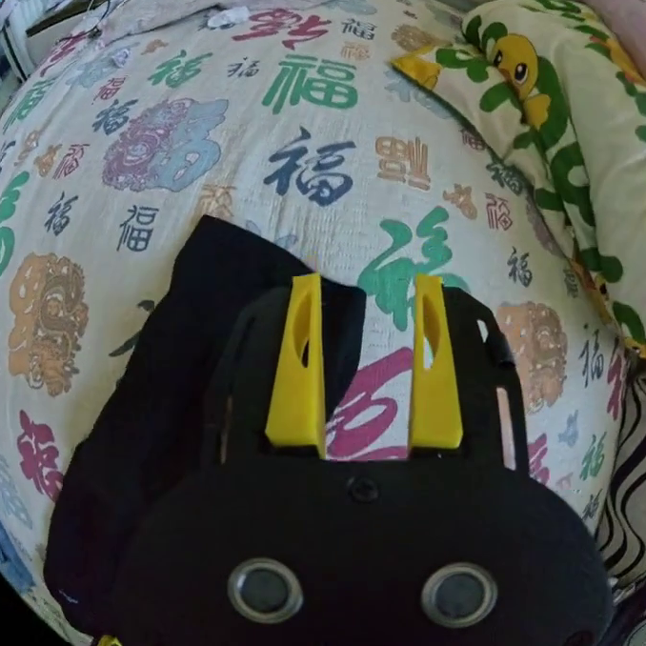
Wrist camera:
Input: does point (523, 312) exceed 10cm in distance from the camera
Output: yes
Input: Depth estimate for point (539, 390), please. Answer in centimeters.
Output: 26.6cm
Input: Tell me which of point (289, 214) and point (586, 321) sits nearer to the lens.
Output: point (289, 214)
